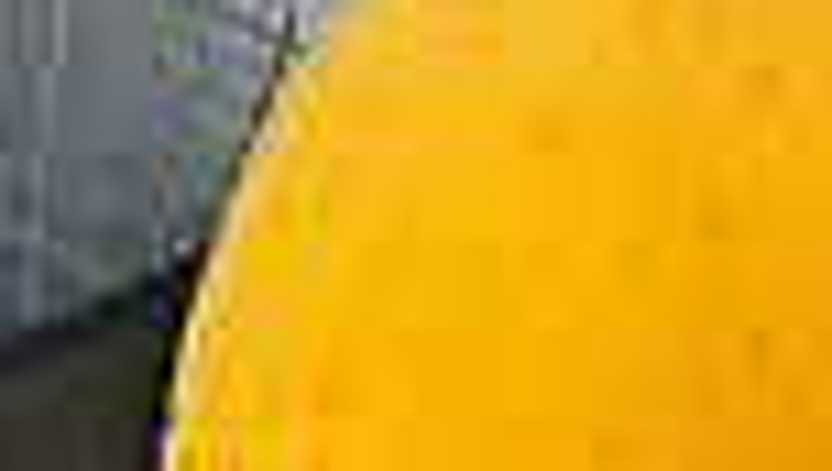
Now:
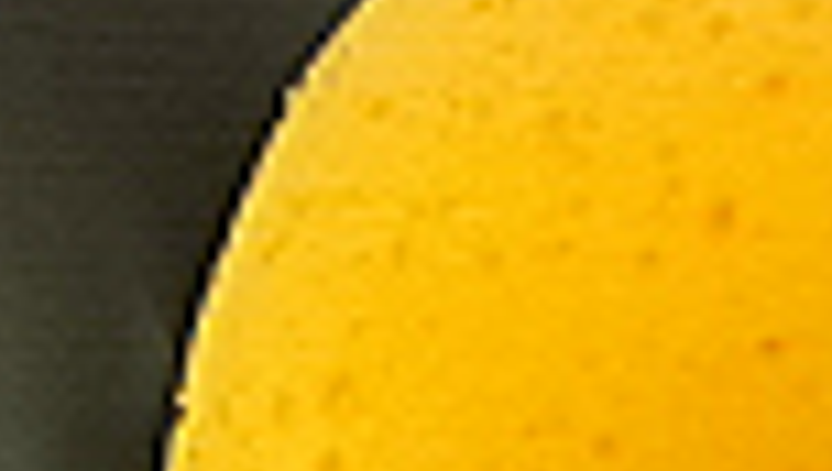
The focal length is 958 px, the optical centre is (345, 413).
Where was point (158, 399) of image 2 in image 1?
out of view
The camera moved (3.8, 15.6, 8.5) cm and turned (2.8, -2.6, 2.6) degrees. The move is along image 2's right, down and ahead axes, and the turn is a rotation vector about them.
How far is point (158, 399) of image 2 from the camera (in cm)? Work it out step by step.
Same point in image 1: out of view, so can't triangulate
Depth ≈ 34.2 cm
